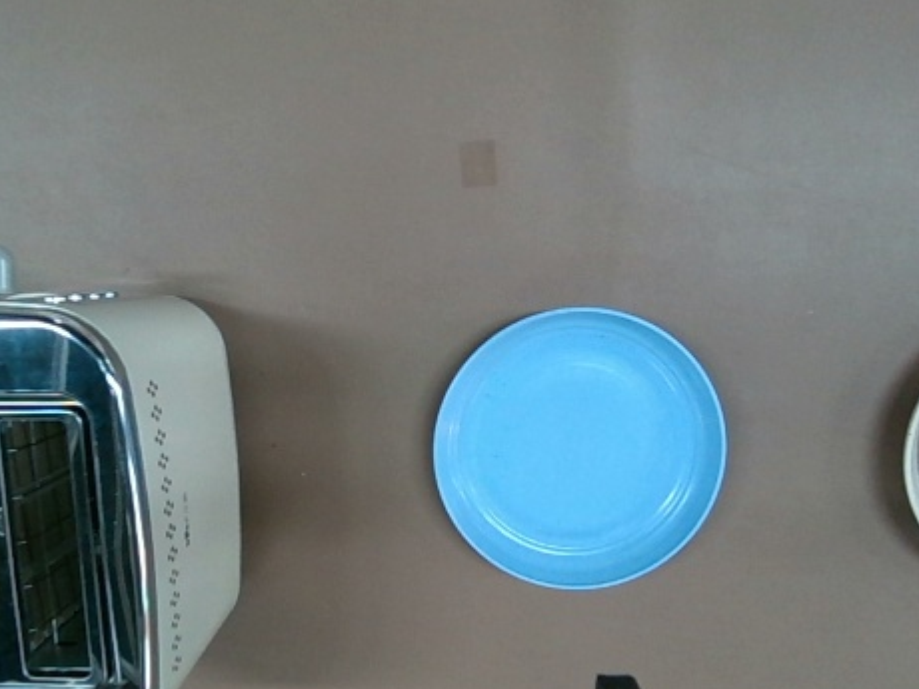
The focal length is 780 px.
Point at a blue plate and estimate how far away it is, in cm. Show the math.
Position in the image: (580, 446)
Opposite edges: (434, 448), (726, 448)
Apparent size = 726 - 434 = 292 px
True size ~ 20.0 cm
Distance = focal length * true size / apparent size = 780 * 20.0 / 292 = 53.4 cm
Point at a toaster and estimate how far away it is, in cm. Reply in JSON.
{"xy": [86, 400], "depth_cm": 37.4}
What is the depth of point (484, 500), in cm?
55.4
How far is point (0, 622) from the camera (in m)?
0.40
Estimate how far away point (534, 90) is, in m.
0.51
